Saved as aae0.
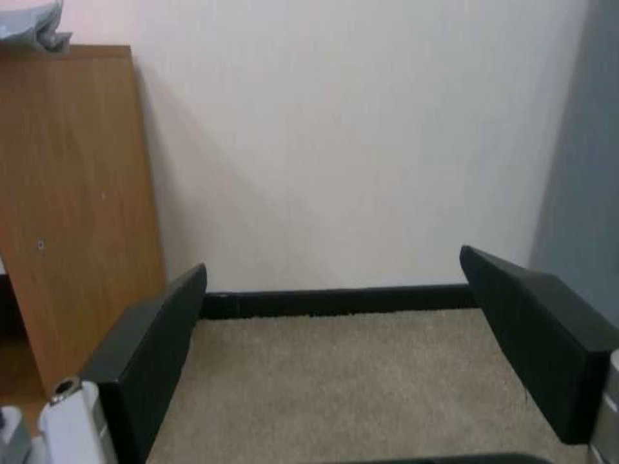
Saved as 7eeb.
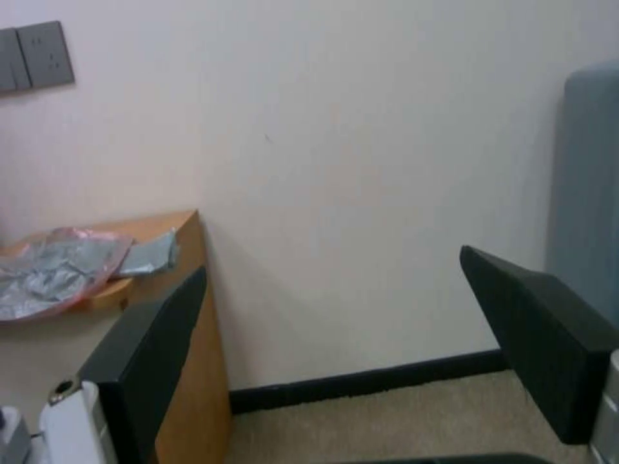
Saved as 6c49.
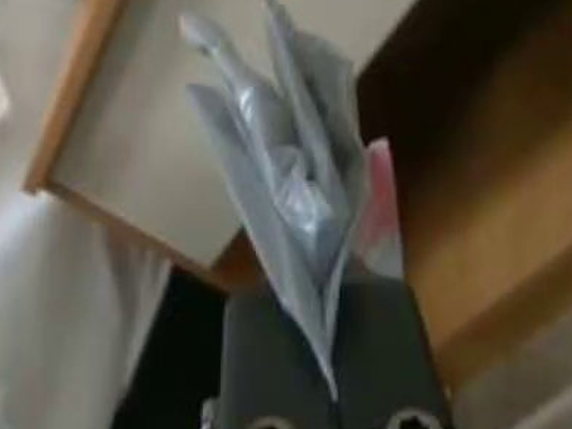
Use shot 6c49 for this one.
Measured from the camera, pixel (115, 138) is 52 centimetres away.
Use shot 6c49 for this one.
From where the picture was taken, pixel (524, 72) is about 67 centimetres away.
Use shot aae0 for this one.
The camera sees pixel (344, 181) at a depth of 66 centimetres.
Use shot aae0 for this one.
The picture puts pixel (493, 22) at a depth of 58 centimetres.
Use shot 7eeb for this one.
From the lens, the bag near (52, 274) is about 41 centimetres away.
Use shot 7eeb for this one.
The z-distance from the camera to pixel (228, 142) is 71 centimetres.
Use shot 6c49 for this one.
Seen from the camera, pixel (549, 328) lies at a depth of 64 centimetres.
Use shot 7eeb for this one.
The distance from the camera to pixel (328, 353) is 84 centimetres.
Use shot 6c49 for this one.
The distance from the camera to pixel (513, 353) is 67 centimetres.
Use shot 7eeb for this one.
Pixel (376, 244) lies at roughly 77 centimetres from the camera.
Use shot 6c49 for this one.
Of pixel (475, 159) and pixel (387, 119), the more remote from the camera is pixel (387, 119).
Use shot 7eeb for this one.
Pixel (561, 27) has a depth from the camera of 67 centimetres.
